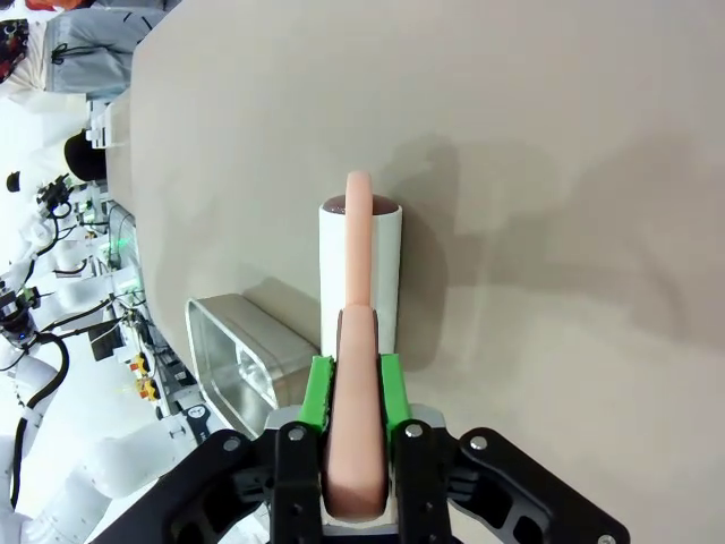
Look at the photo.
Q: Tell me the distance between the camera and the surface at column 645, row 419.
A: 0.148 metres
Q: Give an estimate of the distance between the surface at column 111, row 249 and the surface at column 129, row 466.
A: 1.938 metres
Q: Which one's further back, the surface at column 129, row 466 or the surface at column 681, row 334?
A: The surface at column 129, row 466
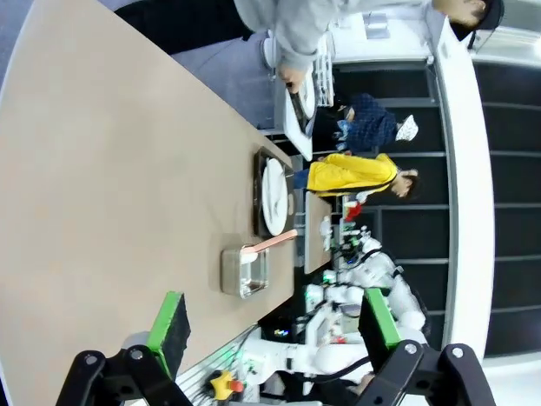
Q: Tell me the distance between the camera and the table seen at column 98, row 196.
A: 0.380 metres
Q: Give an estimate of the distance between the plate seen at column 273, row 196 and the table seen at column 98, row 196.
A: 0.702 metres
Q: Which one's further back, the plate seen at column 273, row 196 or the surface at column 487, row 105?
A: The surface at column 487, row 105
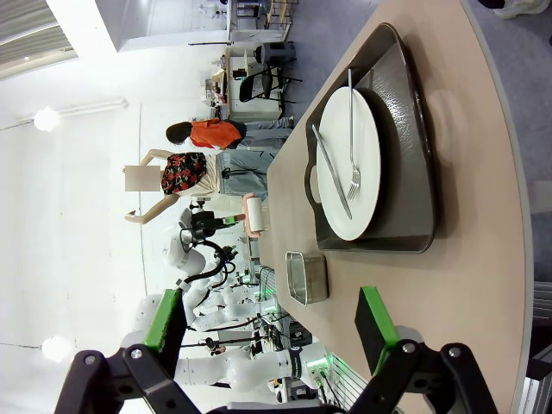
Q: Tell me the distance between the camera and the plate seen at column 347, row 166.
A: 0.534 metres
Q: Give an estimate of the distance between the plate seen at column 347, row 166 and the surface at column 189, row 80.
A: 4.357 metres
Q: Which one's further back, the surface at column 189, row 80 or the surface at column 536, row 224?
A: The surface at column 189, row 80
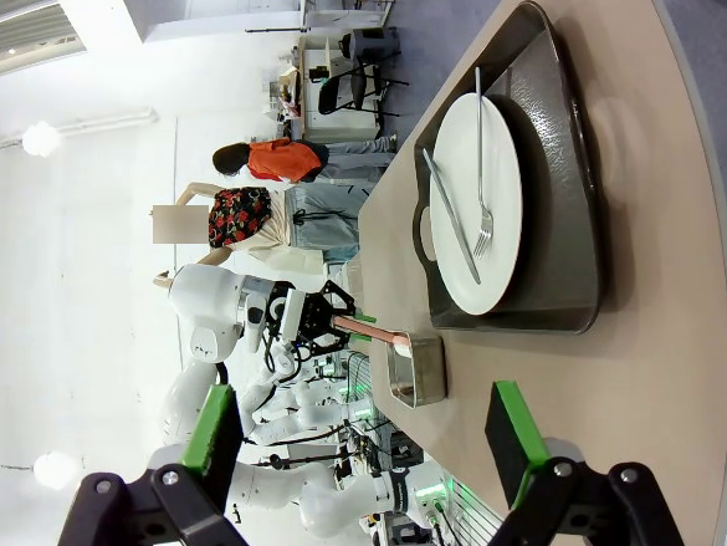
Q: Tell me the distance between the camera and the tray seen at column 564, row 179.
A: 0.362 metres
Q: Give an estimate of the distance between the surface at column 19, row 399 and the tray seen at column 564, row 179.
A: 5.073 metres
Q: Which one's further back, the surface at column 307, row 498 or the surface at column 15, row 223?
A: The surface at column 15, row 223
